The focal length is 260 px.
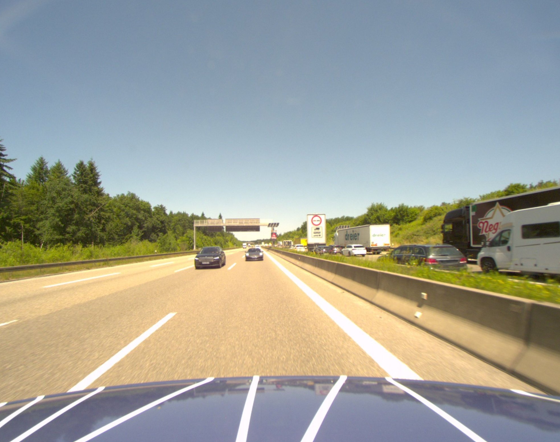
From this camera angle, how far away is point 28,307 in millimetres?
6946

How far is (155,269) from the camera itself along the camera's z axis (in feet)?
62.9

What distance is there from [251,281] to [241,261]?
47.7 feet

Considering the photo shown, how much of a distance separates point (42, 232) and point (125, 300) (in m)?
64.7

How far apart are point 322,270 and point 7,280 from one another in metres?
17.4

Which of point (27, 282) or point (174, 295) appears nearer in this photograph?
point (174, 295)

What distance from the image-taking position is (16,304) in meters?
7.37

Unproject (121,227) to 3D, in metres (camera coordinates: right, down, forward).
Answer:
(-47.29, 2.02, 73.03)

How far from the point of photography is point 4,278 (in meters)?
12.9

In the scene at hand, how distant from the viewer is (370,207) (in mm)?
71794

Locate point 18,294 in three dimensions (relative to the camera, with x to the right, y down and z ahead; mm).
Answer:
(-10452, 2919, 9143)

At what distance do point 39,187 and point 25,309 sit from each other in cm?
8068

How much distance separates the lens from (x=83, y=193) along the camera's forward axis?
61.0m

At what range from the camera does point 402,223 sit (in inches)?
2208

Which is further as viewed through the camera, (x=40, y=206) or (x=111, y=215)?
(x=111, y=215)

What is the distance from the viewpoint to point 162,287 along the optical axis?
34.3ft

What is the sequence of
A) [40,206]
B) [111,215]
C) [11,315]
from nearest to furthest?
1. [11,315]
2. [40,206]
3. [111,215]

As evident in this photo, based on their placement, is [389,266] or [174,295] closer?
[174,295]

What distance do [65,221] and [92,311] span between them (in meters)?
63.5

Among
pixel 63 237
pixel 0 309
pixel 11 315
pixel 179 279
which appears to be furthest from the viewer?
pixel 63 237

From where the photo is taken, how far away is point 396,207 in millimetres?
61830

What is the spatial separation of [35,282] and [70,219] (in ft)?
186

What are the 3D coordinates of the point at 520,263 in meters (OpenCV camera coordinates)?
(9.30, 1.71, 10.86)
